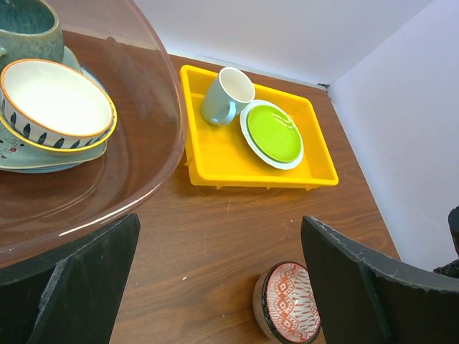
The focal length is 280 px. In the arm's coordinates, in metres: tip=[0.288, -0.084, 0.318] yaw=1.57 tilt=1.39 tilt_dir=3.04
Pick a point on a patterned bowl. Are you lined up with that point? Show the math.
Patterned bowl: pixel (285, 312)
Going straight down, the gripper lands at: (112, 290)
Gap right in the picture ~ 0.246 m
Gap up in the picture ~ -0.024 m
Picture right, in the arm's axes = (cos(yaw), sin(yaw)) = (cos(1.57), sin(1.57)) = (0.001, 1.000)
Picture up, in the arm's axes = (-sin(yaw), cos(yaw)) = (-1.000, 0.001)
Move = gap right * picture right + gap up * picture up = 0.246 * (0.001, 1.000) + (-0.024) * (-1.000, 0.001) = (0.024, 0.246) m
Goal = tip + move = (0.288, -0.084) + (0.024, 0.246) = (0.312, 0.162) m
Length of the move = sqrt(0.024**2 + 0.246**2) = 0.247 m
Lined up (within 0.02 m)? 0.247 >= 0.02, so no
